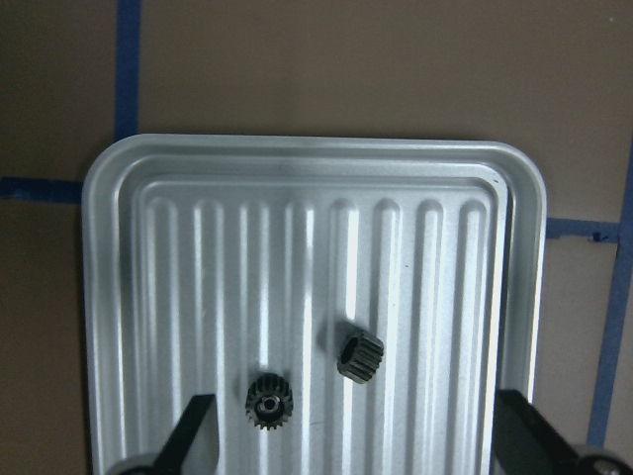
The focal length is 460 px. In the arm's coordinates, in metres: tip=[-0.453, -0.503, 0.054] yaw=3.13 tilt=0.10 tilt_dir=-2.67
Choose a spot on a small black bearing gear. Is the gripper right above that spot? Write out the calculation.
Small black bearing gear: pixel (269, 400)
Spot straight below the gripper: (335, 358)
Offset right in the image ≈ -0.031 m
Offset up in the image ≈ -0.019 m
Image right, in the arm's axes = (cos(yaw), sin(yaw)) = (cos(3.13), sin(3.13)) = (-1.000, 0.012)
Image up, in the arm's axes = (-sin(yaw), cos(yaw)) = (-0.012, -1.000)
Move = offset right × image right + offset up × image up = -0.031 × (-1.000, 0.012) + (-0.019) × (-0.012, -1.000) = (0.031, 0.019) m
Goal = tip + move = (-0.453, -0.503) + (0.031, 0.019) = (-0.422, -0.484) m
Length of the move = √(0.031² + 0.019²) = 0.036 m
Lined up (within 0.02 m)? 0.036 ≥ 0.02, so no
